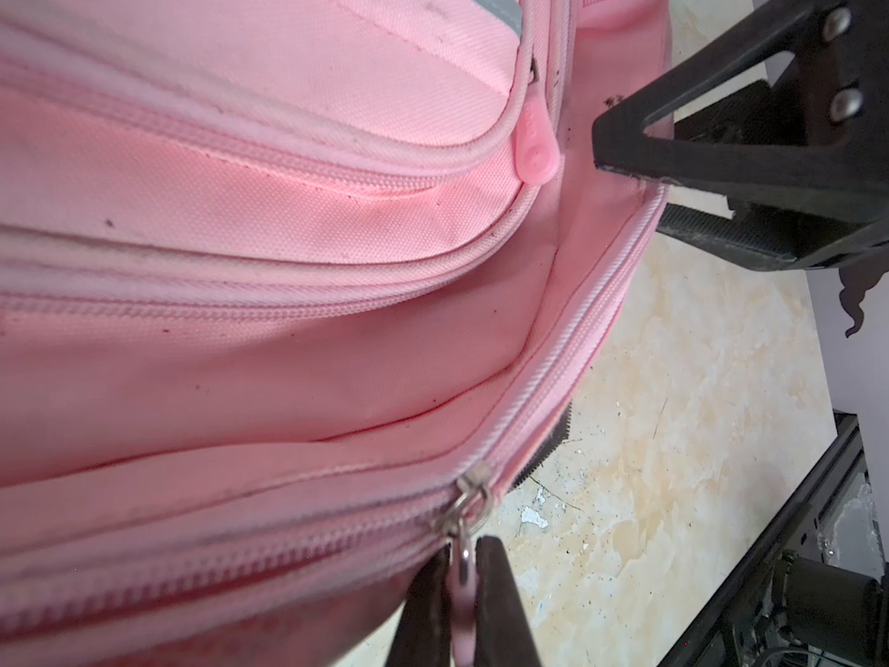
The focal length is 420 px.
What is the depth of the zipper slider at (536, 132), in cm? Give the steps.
Physical size ~ 4.2 cm
Edge pixels: (535, 60), (538, 185)
Size in pixels = sqrt((538 - 535)**2 + (185 - 60)**2) = 125 px
Depth = focal length * physical size / size in pixels = 420 * 4.2 / 125 = 14.1 cm
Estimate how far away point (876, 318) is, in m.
0.528
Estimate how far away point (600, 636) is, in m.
0.257
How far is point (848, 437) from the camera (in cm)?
52.9
